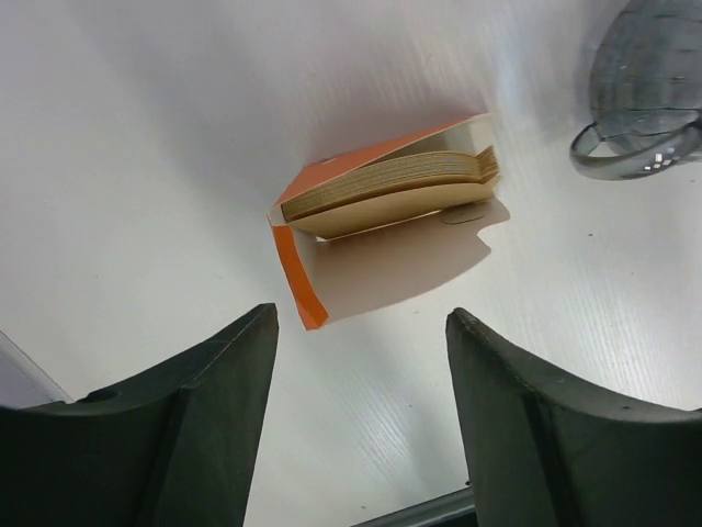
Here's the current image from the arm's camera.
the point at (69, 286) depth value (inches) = 12.2
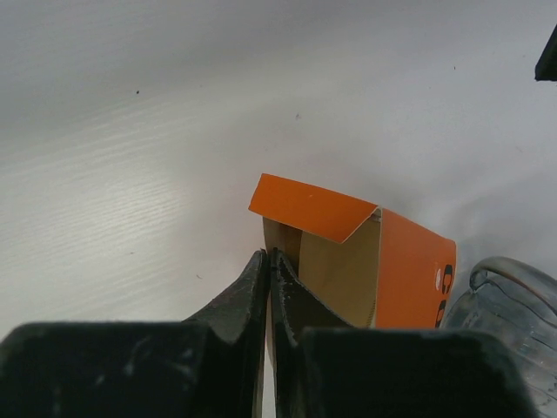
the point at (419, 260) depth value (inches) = 6.1
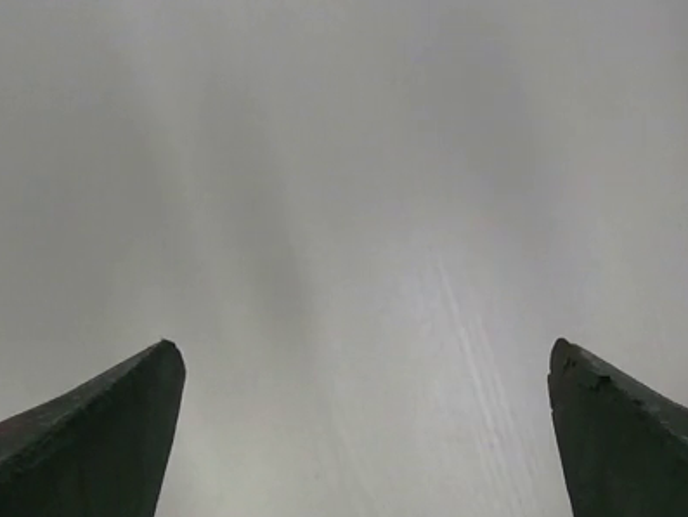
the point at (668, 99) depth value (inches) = 13.9
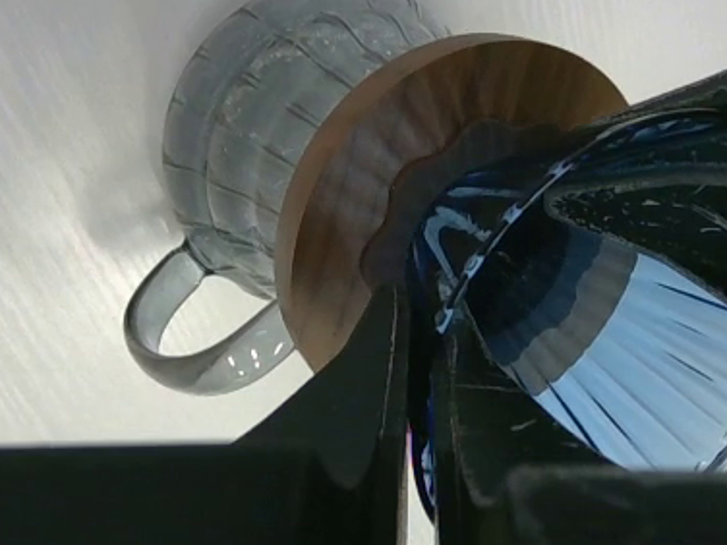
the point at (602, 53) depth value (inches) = 11.7
